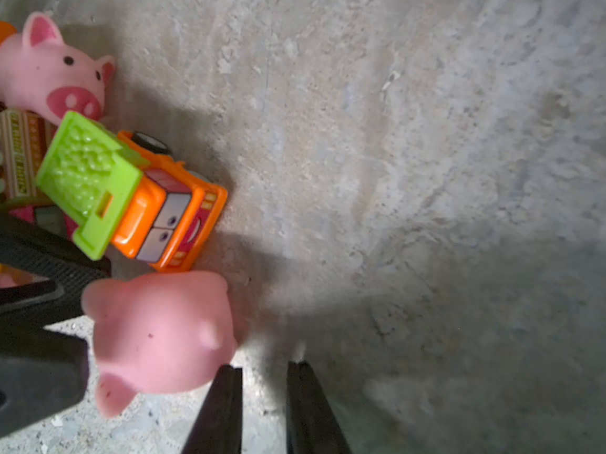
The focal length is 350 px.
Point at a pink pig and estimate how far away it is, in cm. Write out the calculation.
Location: (46, 79)
Edges: (1, 44), (103, 108)
Size in pixels = √((103 - 1)² + (108 - 44)²) = 120 px
Actual size ≈ 4.1 cm
Depth = focal length · actual size / size in pixels = 350 · 4.1 / 120 = 12.0 cm
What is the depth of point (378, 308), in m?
0.093
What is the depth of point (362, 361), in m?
0.094
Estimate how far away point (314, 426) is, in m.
0.070
